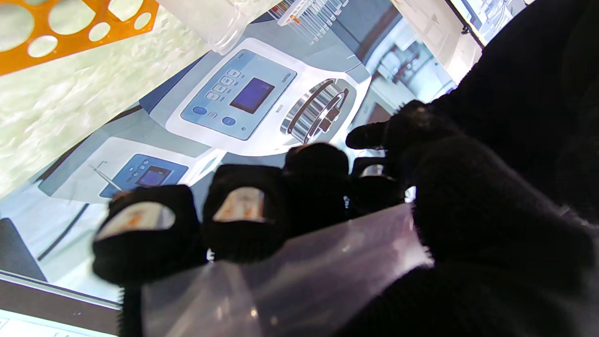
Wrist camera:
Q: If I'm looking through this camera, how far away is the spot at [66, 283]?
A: 41.8 cm from the camera.
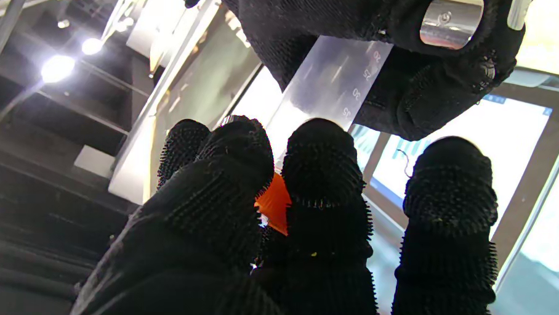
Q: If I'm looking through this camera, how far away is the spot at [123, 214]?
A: 338.6 cm from the camera.
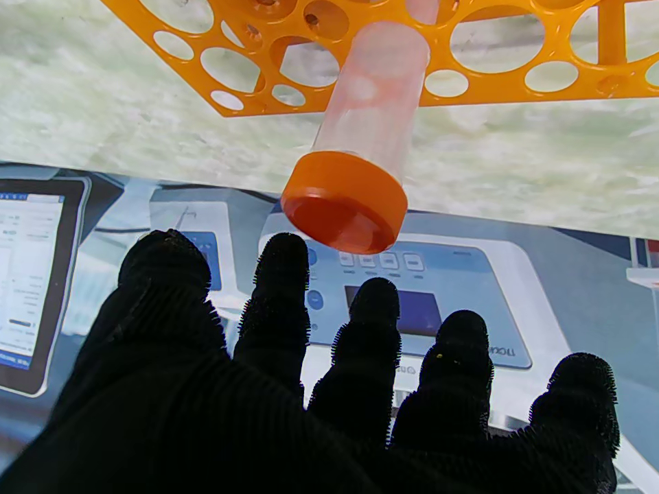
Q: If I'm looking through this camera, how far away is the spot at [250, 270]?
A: 61.9 cm from the camera.
